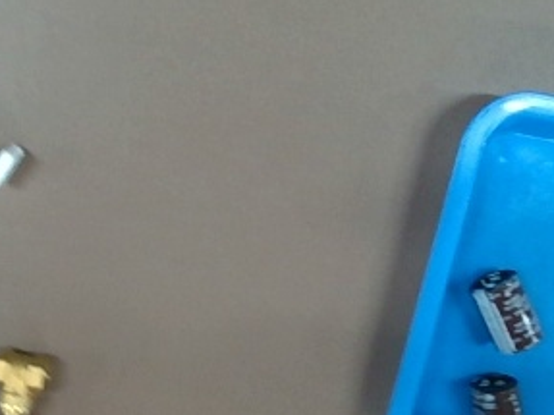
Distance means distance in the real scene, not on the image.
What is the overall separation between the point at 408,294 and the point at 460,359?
0.057 meters

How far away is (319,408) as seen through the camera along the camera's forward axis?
51.1cm

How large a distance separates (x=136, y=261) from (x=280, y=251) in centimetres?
9.5

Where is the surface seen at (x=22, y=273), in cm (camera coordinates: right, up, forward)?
(-17.0, -4.3, 48.1)

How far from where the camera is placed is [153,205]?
0.482 m

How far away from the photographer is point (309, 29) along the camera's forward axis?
1.562 ft

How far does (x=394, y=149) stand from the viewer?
1.609 ft

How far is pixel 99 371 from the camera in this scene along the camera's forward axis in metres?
0.494

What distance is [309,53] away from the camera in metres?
0.478

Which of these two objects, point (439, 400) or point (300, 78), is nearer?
point (300, 78)

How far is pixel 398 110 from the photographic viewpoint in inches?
19.19

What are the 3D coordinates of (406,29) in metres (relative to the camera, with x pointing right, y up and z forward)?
(0.076, 0.107, 0.481)

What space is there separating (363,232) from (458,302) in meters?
0.078

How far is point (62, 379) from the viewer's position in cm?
49.2

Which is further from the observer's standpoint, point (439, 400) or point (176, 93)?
point (439, 400)

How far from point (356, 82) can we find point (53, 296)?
0.784ft

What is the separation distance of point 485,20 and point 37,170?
292mm

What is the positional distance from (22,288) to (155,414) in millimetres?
126

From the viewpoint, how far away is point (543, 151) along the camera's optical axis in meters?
0.496

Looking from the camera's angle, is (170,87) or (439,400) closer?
(170,87)

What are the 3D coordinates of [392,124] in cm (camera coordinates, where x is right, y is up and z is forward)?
(7.0, 5.1, 48.8)
